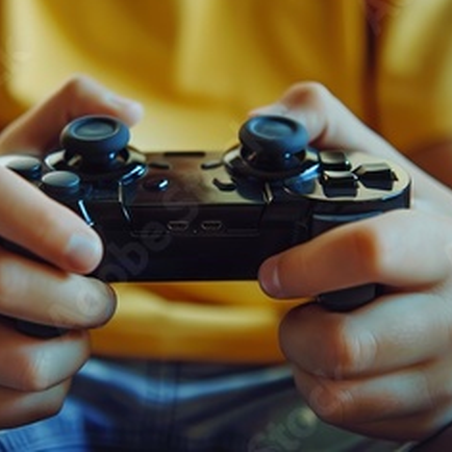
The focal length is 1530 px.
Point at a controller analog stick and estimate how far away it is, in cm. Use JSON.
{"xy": [95, 139], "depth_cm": 55.5}
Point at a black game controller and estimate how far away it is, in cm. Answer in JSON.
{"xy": [208, 200], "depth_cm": 54.7}
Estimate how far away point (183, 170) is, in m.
0.58
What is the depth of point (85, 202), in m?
0.55
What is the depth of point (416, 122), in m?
0.71
